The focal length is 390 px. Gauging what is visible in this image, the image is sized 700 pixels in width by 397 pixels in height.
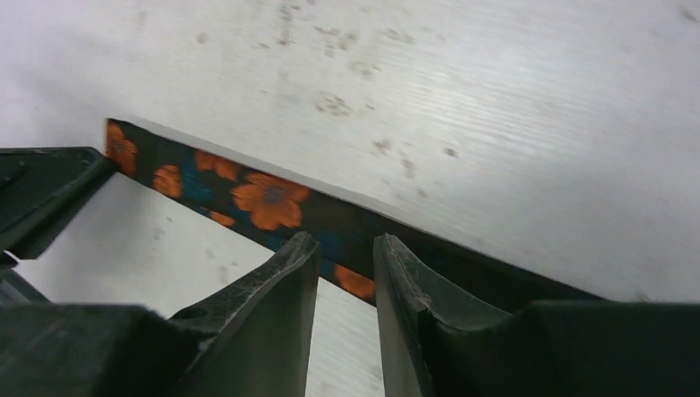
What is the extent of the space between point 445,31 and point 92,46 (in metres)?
0.259

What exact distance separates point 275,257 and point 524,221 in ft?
0.355

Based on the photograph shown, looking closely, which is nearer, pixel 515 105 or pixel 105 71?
pixel 515 105

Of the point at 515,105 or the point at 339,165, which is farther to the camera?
the point at 339,165

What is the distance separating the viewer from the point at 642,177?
14.5 cm

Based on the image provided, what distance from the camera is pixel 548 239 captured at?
16.0 centimetres

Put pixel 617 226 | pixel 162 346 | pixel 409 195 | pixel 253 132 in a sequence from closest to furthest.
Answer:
pixel 162 346
pixel 617 226
pixel 409 195
pixel 253 132

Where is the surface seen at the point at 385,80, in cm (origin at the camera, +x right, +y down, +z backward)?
(1.7, -5.7, -18.6)

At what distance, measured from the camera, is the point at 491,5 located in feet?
0.536

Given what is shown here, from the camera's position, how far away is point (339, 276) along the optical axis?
20.3cm

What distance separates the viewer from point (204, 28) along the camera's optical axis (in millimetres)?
233

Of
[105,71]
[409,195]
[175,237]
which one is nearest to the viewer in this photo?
[409,195]

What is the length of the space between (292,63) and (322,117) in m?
0.035

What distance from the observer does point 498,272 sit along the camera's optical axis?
16.7cm

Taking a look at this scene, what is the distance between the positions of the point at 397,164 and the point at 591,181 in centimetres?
8.1

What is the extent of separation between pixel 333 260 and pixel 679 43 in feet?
0.553

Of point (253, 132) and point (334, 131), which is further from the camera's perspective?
point (253, 132)

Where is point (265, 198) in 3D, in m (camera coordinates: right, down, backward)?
(-0.047, 0.000, -0.218)

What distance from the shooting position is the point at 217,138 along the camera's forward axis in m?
0.234

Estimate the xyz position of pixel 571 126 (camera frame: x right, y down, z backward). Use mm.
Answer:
(89, -29, -153)

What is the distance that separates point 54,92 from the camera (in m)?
0.305

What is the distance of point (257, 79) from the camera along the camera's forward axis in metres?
0.219

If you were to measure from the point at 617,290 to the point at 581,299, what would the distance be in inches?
0.53
